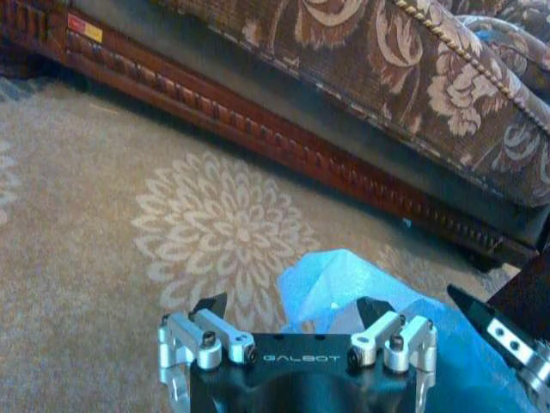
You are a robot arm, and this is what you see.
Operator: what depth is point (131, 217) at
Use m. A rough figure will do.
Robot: 0.52 metres
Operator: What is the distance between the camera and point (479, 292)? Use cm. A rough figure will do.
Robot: 108 centimetres
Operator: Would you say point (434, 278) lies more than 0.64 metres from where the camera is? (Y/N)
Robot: Y
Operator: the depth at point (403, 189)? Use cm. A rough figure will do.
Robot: 86 centimetres
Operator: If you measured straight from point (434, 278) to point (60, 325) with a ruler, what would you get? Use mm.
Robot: 1012 millimetres
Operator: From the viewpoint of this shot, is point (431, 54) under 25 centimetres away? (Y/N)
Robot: N
